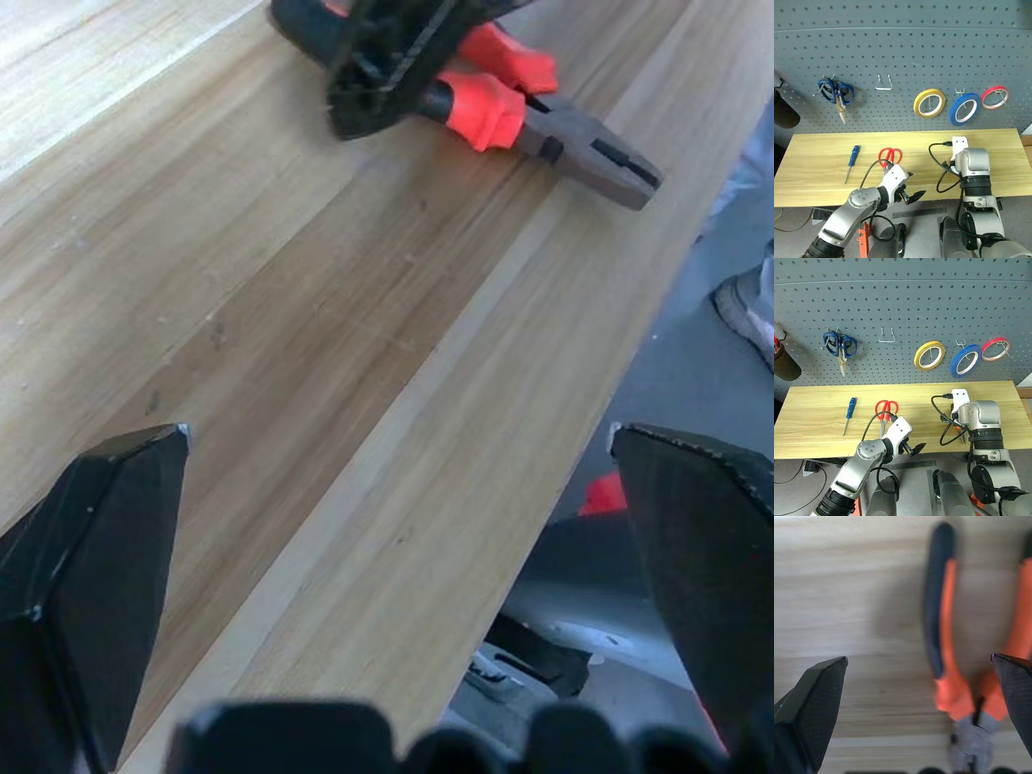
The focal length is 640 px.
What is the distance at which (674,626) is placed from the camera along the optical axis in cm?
8.8

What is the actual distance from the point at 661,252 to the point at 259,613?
189mm

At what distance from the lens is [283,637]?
15.5cm

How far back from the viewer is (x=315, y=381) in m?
0.183

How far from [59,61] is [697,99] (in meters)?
0.259

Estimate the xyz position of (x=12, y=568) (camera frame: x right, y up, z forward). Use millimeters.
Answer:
(-38, -18, 62)

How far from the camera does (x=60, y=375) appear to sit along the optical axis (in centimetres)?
16.1

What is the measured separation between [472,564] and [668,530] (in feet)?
0.306

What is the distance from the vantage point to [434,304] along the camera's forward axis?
0.204 metres

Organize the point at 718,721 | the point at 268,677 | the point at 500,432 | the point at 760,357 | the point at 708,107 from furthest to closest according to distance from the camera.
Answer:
the point at 760,357
the point at 708,107
the point at 500,432
the point at 268,677
the point at 718,721

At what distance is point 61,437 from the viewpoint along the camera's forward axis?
0.155 meters

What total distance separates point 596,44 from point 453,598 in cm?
24.6

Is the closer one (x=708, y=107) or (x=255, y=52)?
(x=255, y=52)

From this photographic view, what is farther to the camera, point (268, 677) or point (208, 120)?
point (208, 120)

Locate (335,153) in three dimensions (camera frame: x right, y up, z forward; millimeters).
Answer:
(-18, 79, 214)

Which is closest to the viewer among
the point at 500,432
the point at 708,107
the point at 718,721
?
the point at 718,721

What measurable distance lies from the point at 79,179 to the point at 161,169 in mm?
24

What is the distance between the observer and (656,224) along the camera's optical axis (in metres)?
0.244

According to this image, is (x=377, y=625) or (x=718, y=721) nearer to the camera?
(x=718, y=721)

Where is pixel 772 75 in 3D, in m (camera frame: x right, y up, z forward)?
(0.182, 0.148, 0.309)

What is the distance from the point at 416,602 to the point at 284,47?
19.6 centimetres

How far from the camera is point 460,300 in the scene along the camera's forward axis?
0.207m

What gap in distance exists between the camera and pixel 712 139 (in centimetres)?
27.6
